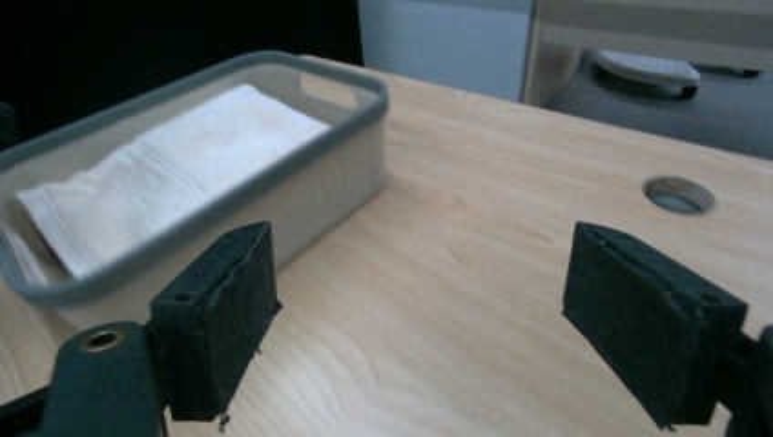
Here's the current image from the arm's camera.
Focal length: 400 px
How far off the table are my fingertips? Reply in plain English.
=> The tips are 0.136 meters up.
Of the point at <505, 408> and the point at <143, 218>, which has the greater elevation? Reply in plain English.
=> The point at <143, 218> is higher.
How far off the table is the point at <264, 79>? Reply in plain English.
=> It's 0.063 meters up.
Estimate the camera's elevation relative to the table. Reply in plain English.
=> It's 0.218 meters up.
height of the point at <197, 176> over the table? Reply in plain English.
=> Its height is 0.053 meters.
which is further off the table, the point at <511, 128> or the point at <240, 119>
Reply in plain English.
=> It's the point at <240, 119>.
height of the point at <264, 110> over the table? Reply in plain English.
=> It's 0.064 meters up.
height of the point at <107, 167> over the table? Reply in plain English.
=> Its height is 0.057 meters.
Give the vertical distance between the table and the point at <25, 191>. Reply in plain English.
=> Its height is 0.061 meters.
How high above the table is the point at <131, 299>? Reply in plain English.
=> It's 0.061 meters up.
